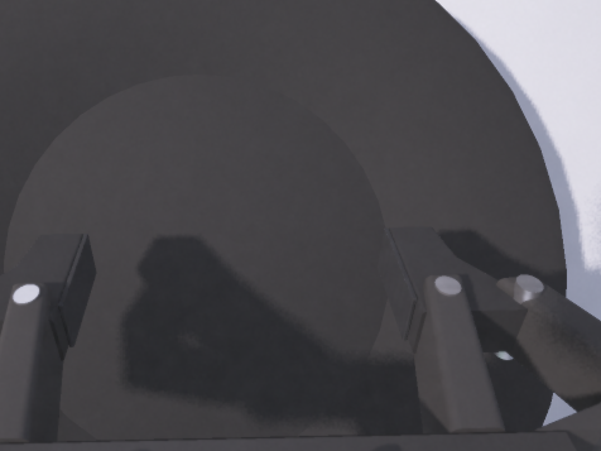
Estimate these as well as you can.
Operator: Along the direction of approach, how far does the point at (101, 42) lie ahead of the tips?
Robot: 4.7 centimeters
Operator: Are my finger tips less than 8 centimeters off from the plate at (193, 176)? Yes or no?
Robot: yes
Operator: Forward distance along the approach axis, fingertips to the point at (475, 174)?
Robot: 2.4 centimeters
Operator: lateral delta fingertips to the point at (101, 42)
Robot: left: 3.6 centimeters
Operator: i need the depth for the point at (316, 267)
Robot: 14.1 centimeters
Operator: Give me the side offset to the point at (475, 174), measured from the fingertips.
Robot: right: 6.3 centimeters
